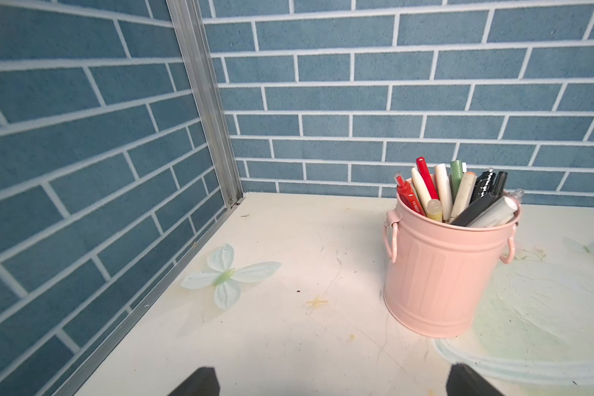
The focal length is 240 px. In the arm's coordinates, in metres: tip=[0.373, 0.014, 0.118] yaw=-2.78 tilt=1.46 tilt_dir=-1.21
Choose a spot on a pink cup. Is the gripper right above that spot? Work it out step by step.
Pink cup: at (442, 264)
Going straight down, the gripper lands: below the picture
Offset right in the picture ≈ 0.085 m
Offset up in the picture ≈ 0.093 m
Picture right, in the arm's axes = (cos(yaw), sin(yaw)) = (cos(-2.78), sin(-2.78)) = (-0.935, -0.354)
Picture up, in the arm's axes = (-sin(yaw), cos(yaw)) = (0.354, -0.935)
Move = offset right · picture right + offset up · picture up = 0.085 · (-0.935, -0.354) + 0.093 · (0.354, -0.935) = (-0.047, -0.117) m
New position = tip + move = (0.373, 0.014) + (-0.047, -0.117) = (0.326, -0.103) m
Length of the move = √((-0.047)² + (-0.117)²) = 0.126 m
Lined up (within 0.02 m)? 0.126 ≥ 0.02, so no
